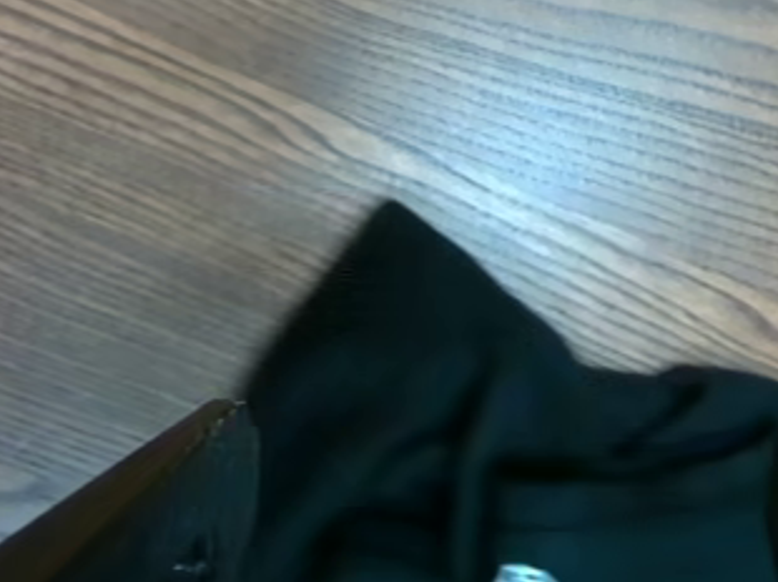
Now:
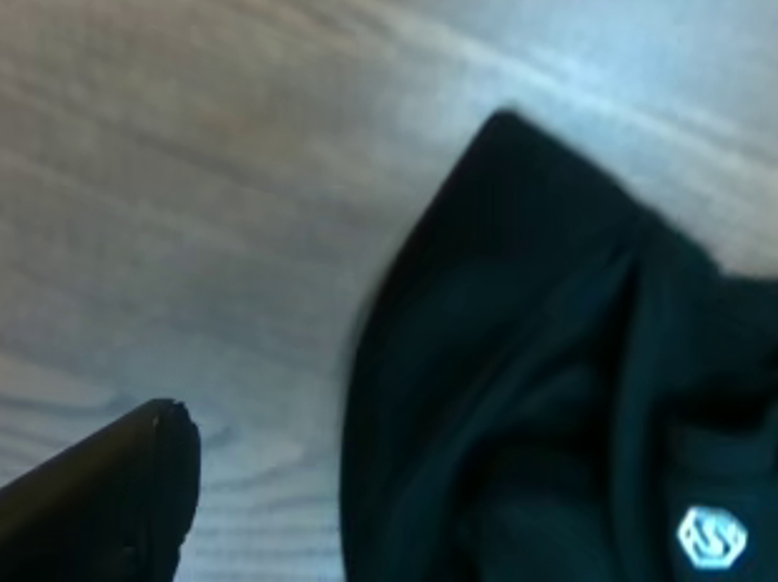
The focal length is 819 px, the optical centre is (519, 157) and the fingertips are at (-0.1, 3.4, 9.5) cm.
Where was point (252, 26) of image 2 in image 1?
[197, 131]
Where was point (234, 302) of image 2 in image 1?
[151, 387]
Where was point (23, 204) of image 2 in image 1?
out of view
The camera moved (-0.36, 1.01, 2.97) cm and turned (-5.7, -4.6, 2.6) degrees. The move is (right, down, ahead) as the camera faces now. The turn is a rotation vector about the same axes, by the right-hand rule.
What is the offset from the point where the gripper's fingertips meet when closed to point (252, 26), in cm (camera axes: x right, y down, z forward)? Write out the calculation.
Match in image 1: (197, 131)
Lens distortion: small
Without the rotation = (197, 131) rotated by (5.7, 4.6, -2.6) degrees = (266, 64)
Parallax in y = 64 − 26 = 38 px
Pixels from centre = 64 − 157 = -93 px
Depth = (focal length × move down − pixels from centre × move ahead) ÷ parallax = (819 × 1.01 − (-93) × 2.97) ÷ 38 = (827.19 − (-276.21)) ÷ 38 = 1103.4 ÷ 38 = 29.0 cm
Right of the camera = (x − centre x) × depth ÷ focal length = (252 − 519) × 29.0 ÷ 819 = -9.5 cm
Down from the camera = (y − centre y) × depth ÷ focal length = (26 − 157) × 29.0 ÷ 819 = -4.6 cm
Offset = (right, down, depth) − fingertips = (-9.5, -4.6, 29.0) − (-0.1, 3.4, 9.5) = (-9.4, -8.0, 19.5) cm
Between the fingers? no
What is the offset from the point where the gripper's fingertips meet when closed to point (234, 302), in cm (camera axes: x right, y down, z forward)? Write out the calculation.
Match in image 1: (151, 387)
Lens distortion: small
Without the rotation = (151, 387) rotated by (5.7, 4.6, -2.6) degrees = (243, 310)
Parallax in x = 243 − 234 = 9 px, too small to triangulate
Depth by eye ≈ 28.7 cm
Right of the camera = (x − centre x) × depth ÷ focal length = (234 − 519) × 28.7 ÷ 819 = -10.0 cm
Down from the camera = (y − centre y) × depth ÷ focal length = (302 − 157) × 28.7 ÷ 819 = 5.1 cm
Offset = (right, down, depth) − fingertips = (-10.0, 5.1, 28.7) − (-0.1, 3.4, 9.5) = (-9.9, 1.7, 19.2) cm
Between the fingers? no
